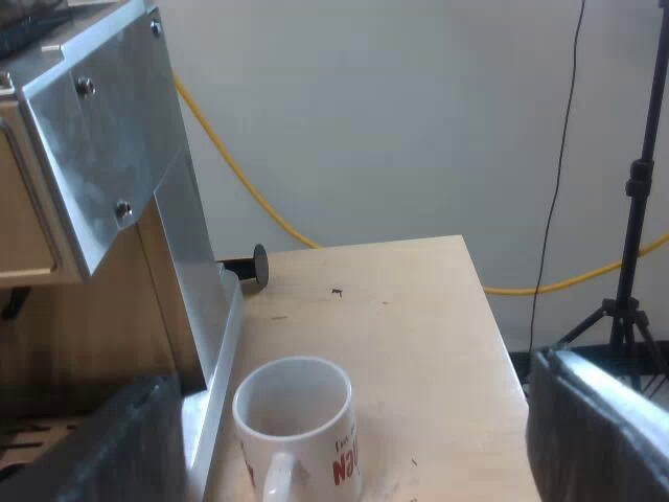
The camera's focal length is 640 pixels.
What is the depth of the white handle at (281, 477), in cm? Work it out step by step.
Real size ≈ 1.7 cm
Opposite edges: (265, 477), (292, 477)
Apparent size = 292 - 265 = 27 px
Depth = focal length · real size / apparent size = 640 · 1.7 / 27 = 40.3 cm
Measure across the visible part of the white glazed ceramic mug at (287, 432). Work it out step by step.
Real size ≈ 7.9 cm
Opposite edges: (239, 437), (355, 426)
Apparent size = √((355 - 239)² + (437 - 426)²) = 117 px
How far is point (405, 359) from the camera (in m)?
0.611
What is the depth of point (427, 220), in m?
1.233
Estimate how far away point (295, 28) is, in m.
1.047
